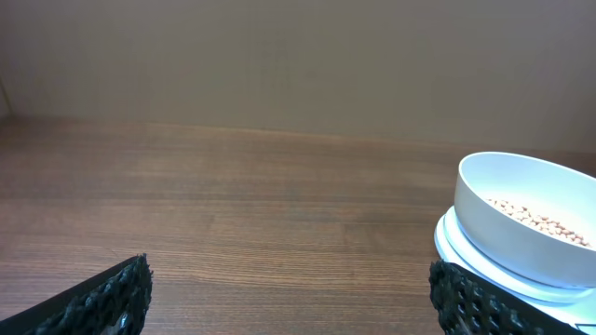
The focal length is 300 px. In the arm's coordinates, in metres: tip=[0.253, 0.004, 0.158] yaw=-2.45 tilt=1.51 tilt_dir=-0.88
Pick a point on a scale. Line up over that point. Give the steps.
Scale: at (568, 303)
Going straight down, the gripper lands: below the picture
Error right in the picture: about 0.256 m
Error up in the picture: about 0.112 m
Picture right, in the arm's axes = (cos(yaw), sin(yaw)) = (cos(-2.45), sin(-2.45)) = (-0.770, -0.638)
Picture up, in the arm's axes = (-sin(yaw), cos(yaw)) = (0.638, -0.770)
Move = error right * picture right + error up * picture up = 0.256 * (-0.770, -0.638) + 0.112 * (0.638, -0.770) = (-0.126, -0.250) m
Target = tip + move = (0.253, 0.004) + (-0.126, -0.250) = (0.127, -0.246) m
Distance to move = sqrt((-0.126)^2 + (-0.250)^2) = 0.280 m
Lined up before the move (within 0.02 m)? 0.280 >= 0.02, so no
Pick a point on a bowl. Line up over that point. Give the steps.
Bowl: at (522, 180)
Going straight down, the gripper lands: below the picture
Error right in the picture: about 0.278 m
Error up in the picture: about 0.245 m
Picture right, in the arm's axes = (cos(yaw), sin(yaw)) = (cos(-2.45), sin(-2.45)) = (-0.770, -0.638)
Picture up, in the arm's axes = (-sin(yaw), cos(yaw)) = (0.638, -0.770)
Move = error right * picture right + error up * picture up = 0.278 * (-0.770, -0.638) + 0.245 * (0.638, -0.770) = (-0.058, -0.366) m
Target = tip + move = (0.253, 0.004) + (-0.058, -0.366) = (0.195, -0.362) m
Distance to move = sqrt((-0.058)^2 + (-0.366)^2) = 0.371 m
Lined up before the move (within 0.02 m)? 0.371 >= 0.02, so no
